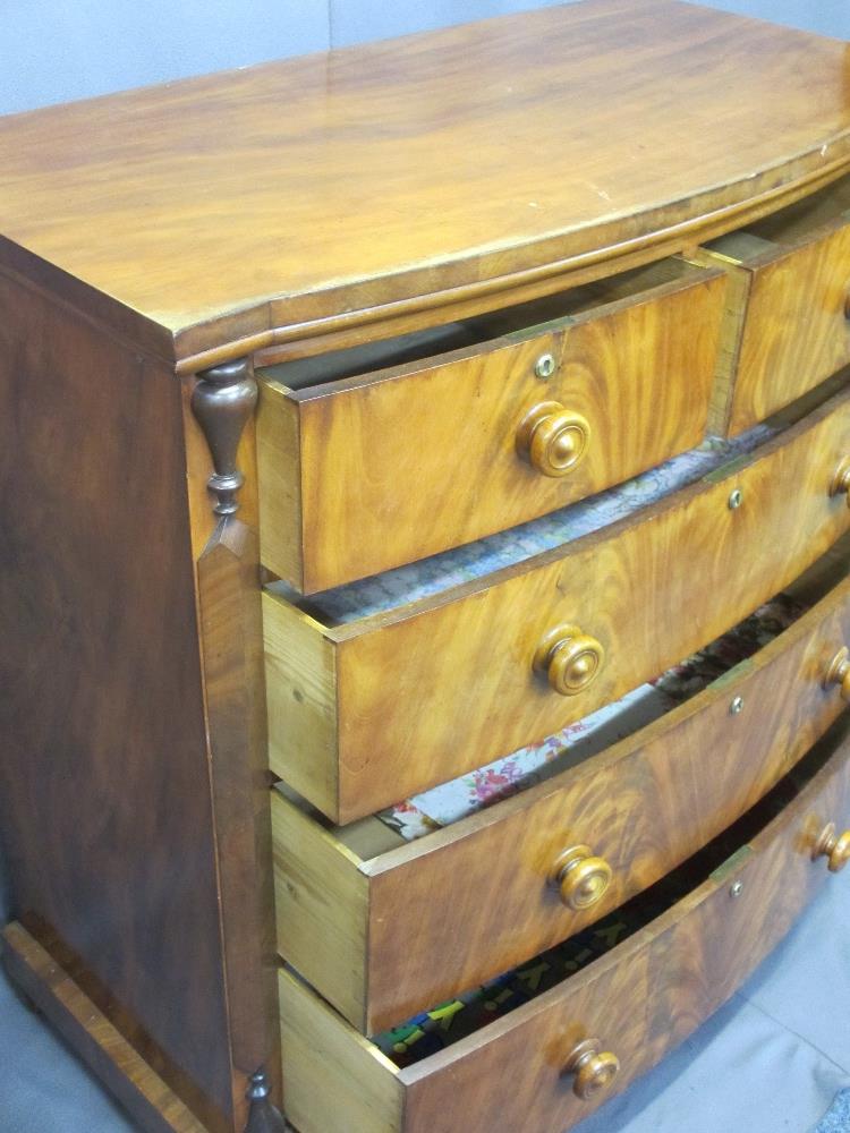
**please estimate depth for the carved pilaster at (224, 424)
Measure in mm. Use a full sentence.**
In camera coordinates, the carved pilaster at (224, 424) has a depth of 1784 mm.

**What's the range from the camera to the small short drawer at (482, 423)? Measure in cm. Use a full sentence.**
From the viewpoint of this photo, the small short drawer at (482, 423) is 191 cm away.

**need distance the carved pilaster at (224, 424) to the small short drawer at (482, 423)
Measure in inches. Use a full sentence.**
The carved pilaster at (224, 424) and the small short drawer at (482, 423) are 10 in apart.

